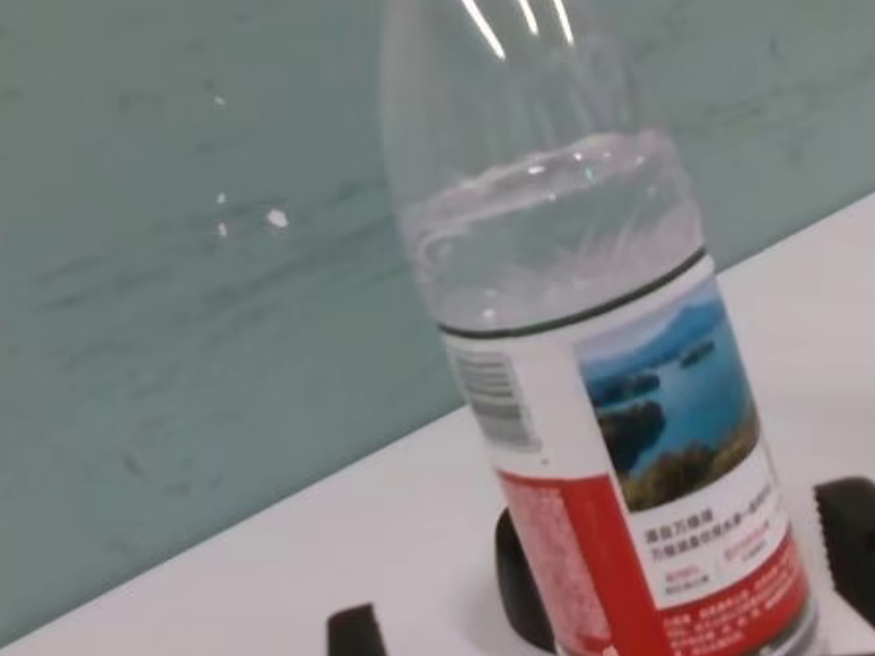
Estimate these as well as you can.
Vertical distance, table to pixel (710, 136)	7.0 cm
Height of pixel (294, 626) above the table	0.0 cm
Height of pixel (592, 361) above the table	11.8 cm
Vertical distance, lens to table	20.5 cm
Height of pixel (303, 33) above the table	19.3 cm
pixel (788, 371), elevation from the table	0.0 cm
